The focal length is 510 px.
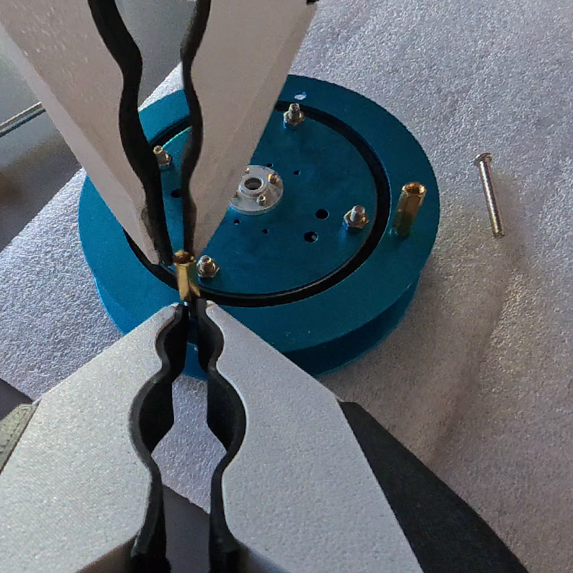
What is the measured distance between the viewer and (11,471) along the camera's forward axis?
0.236 ft

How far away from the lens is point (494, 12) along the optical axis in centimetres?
28.2

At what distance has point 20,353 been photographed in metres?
0.17

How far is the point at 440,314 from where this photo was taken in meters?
0.19

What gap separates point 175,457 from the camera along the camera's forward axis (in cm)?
15.1

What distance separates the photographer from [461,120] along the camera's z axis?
239 millimetres

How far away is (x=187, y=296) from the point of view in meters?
0.14

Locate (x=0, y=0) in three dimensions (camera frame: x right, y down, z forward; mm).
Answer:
(-54, -52, 95)

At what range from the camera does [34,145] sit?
0.760ft

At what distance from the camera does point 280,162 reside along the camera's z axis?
189 mm

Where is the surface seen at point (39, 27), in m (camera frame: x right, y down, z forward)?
(-0.048, -0.048, 0.098)
